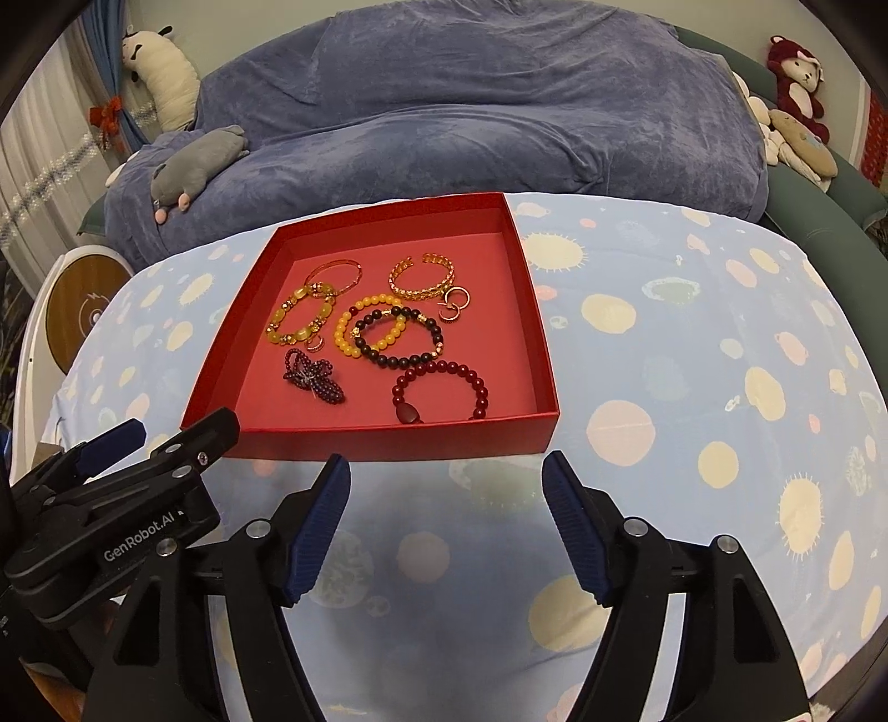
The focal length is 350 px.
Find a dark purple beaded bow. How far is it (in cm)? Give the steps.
Position in the image: (309, 374)
Edge pixels: (308, 390), (325, 359)
Size in pixels = √((325 − 308)² + (390 − 359)²) = 35 px
Actual size ≈ 2.5 cm
Depth = focal length × actual size / size in pixels = 350 × 2.5 / 35 = 25.0 cm
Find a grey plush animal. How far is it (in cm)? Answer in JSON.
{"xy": [180, 179], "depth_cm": 72.9}
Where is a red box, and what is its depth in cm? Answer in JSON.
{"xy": [498, 337], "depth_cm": 25.4}
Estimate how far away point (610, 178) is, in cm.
67.9
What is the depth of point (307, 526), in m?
0.074
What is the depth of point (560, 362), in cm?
23.6
